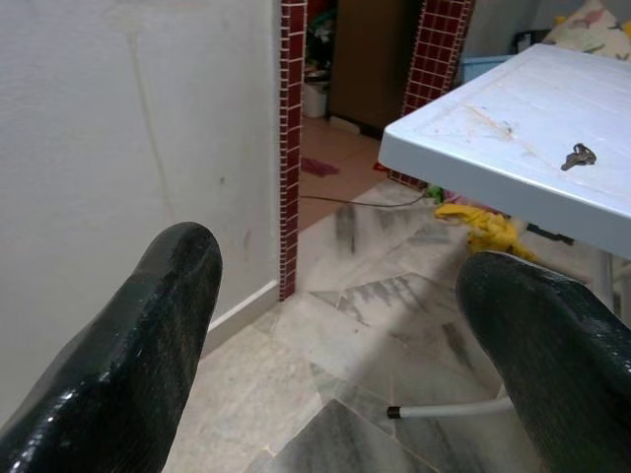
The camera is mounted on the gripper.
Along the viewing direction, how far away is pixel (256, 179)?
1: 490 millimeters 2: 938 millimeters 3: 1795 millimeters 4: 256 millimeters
2
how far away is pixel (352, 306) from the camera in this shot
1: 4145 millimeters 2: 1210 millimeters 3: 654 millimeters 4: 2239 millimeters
2
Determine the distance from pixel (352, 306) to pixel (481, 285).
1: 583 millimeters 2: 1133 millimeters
2
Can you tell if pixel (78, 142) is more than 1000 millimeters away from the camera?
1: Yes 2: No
2
